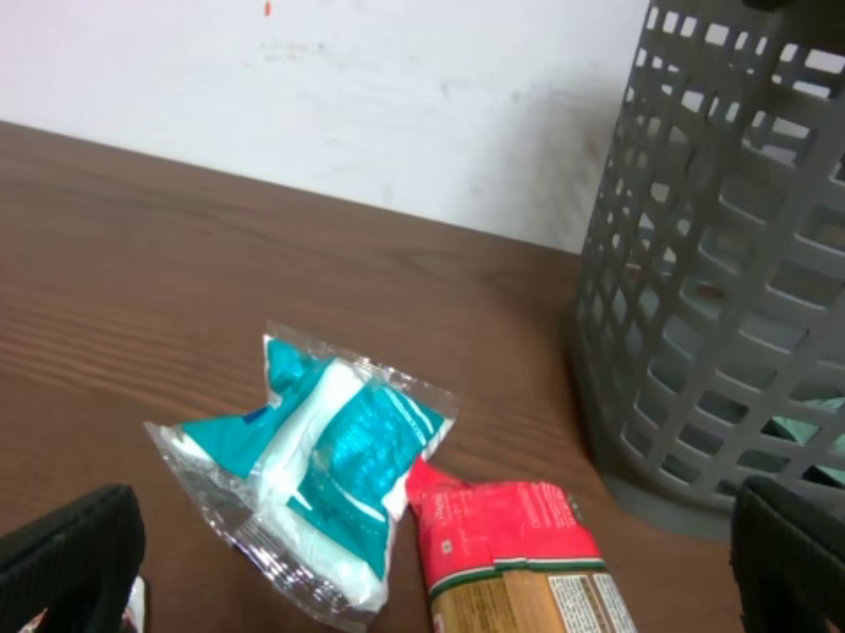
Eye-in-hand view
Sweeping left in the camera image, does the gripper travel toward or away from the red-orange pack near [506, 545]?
away from
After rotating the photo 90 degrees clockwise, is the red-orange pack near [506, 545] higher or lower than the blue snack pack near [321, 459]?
lower
